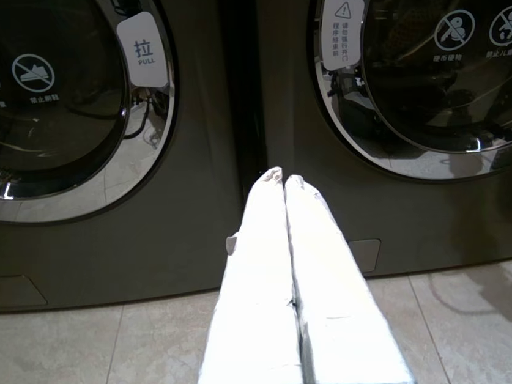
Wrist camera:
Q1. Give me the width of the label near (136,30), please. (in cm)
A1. 5.3 centimeters.

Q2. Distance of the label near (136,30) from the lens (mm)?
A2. 522 millimeters.

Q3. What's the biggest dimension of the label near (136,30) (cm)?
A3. 9.4 centimeters.

